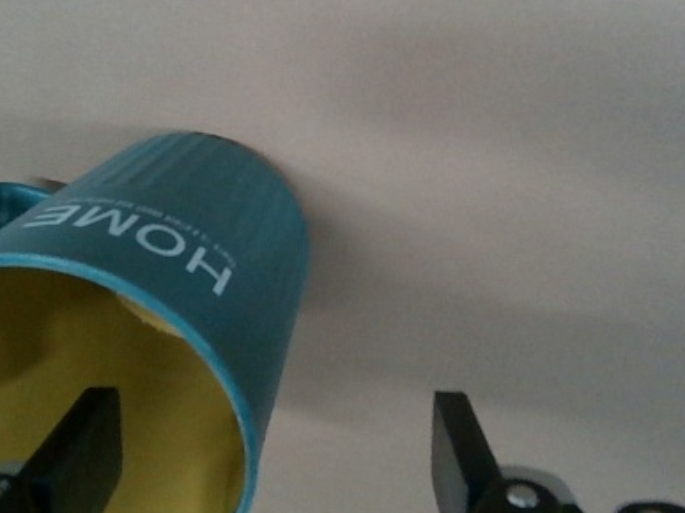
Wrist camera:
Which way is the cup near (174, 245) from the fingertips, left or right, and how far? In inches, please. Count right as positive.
-0.8
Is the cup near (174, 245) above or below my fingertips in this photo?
above
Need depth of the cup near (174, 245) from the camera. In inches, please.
5.6
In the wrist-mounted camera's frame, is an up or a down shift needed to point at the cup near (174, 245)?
up
